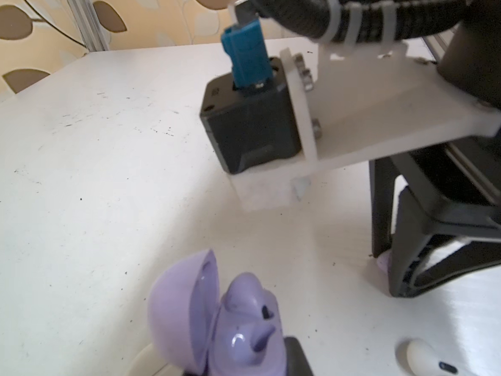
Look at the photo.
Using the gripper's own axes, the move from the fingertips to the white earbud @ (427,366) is 8.3 centimetres right, 3.8 centimetres down and 2.0 centimetres forward.
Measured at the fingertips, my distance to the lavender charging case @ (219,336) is 1.5 centimetres.
